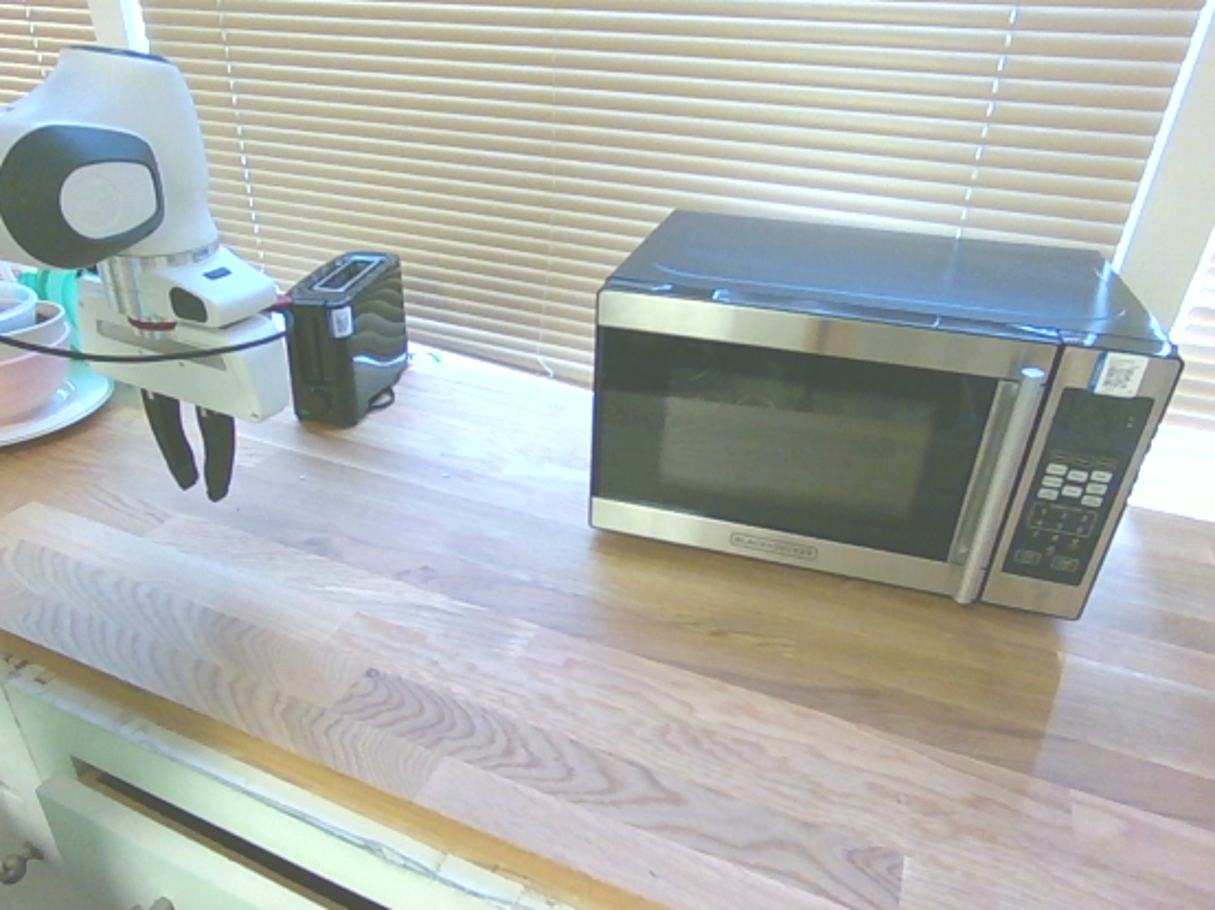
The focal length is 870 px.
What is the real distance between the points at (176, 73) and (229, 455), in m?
0.288
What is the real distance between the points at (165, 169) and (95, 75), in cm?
6.6
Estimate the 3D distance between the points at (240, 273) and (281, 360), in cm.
7.0
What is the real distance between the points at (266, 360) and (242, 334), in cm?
2.6
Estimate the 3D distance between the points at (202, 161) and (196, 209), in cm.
3.4
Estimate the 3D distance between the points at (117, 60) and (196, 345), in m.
0.194
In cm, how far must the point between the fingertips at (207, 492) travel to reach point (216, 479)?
4.0
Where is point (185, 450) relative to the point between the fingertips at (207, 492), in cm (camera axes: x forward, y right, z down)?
-1.1, -1.4, -3.6
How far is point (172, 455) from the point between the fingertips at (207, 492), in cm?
4.3
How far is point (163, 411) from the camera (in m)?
0.713
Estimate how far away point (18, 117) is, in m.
0.508
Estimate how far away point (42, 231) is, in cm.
51.3
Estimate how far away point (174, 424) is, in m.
0.725
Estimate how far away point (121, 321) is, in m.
0.677
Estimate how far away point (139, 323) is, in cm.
64.8
